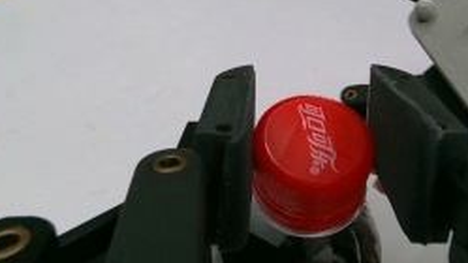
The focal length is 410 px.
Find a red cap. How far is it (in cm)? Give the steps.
Position in the image: (312, 160)
Edge pixels: (313, 96), (313, 235)
Size in pixels = 235 − 96 = 139 px
True size ≈ 3.8 cm
Depth = focal length × true size / size in pixels = 410 × 3.8 / 139 = 11.2 cm
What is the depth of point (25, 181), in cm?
29.5
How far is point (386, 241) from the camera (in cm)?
29.4
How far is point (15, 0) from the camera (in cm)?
42.9
